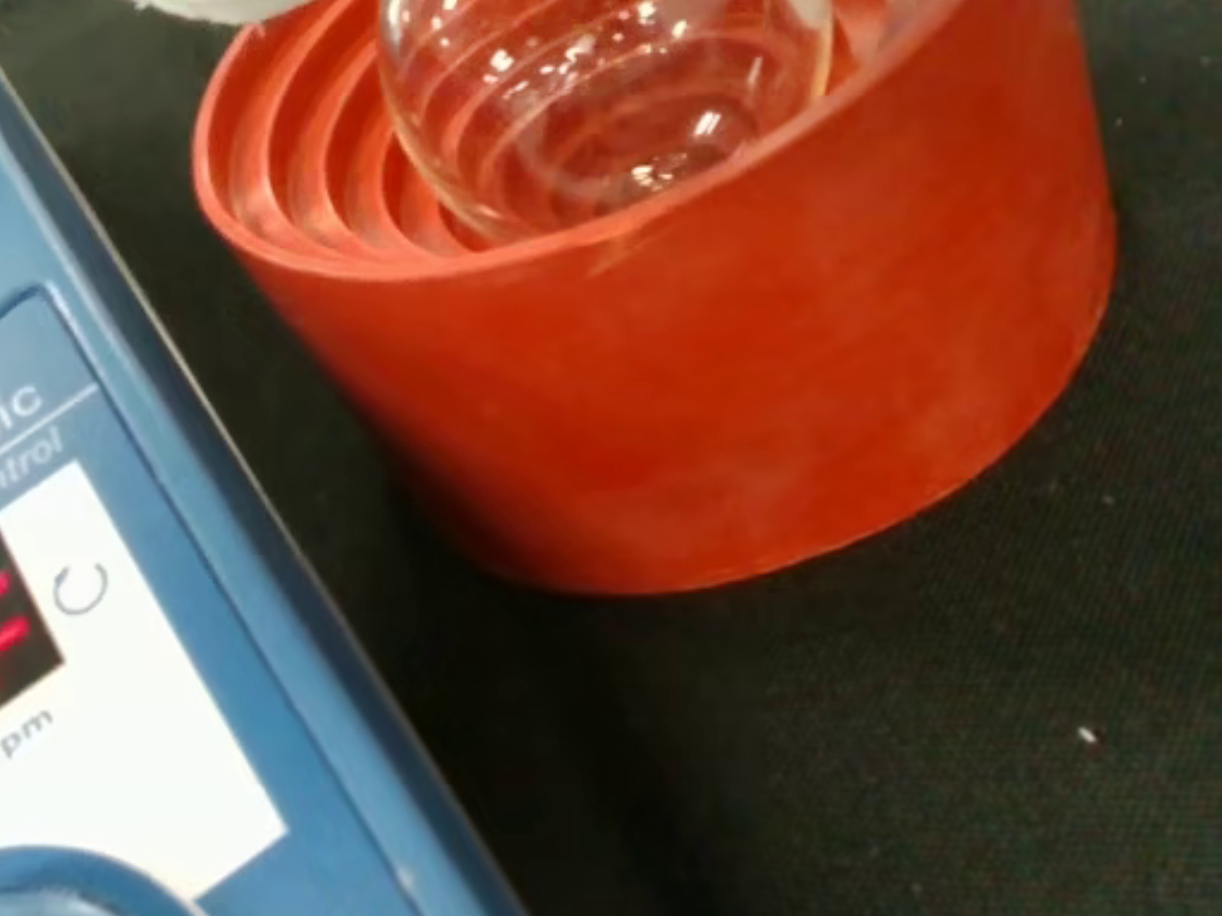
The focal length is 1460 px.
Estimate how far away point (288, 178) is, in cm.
16.9
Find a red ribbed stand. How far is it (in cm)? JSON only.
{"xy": [709, 386], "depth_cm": 13.4}
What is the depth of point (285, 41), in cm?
18.1
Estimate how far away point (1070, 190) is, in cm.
14.6
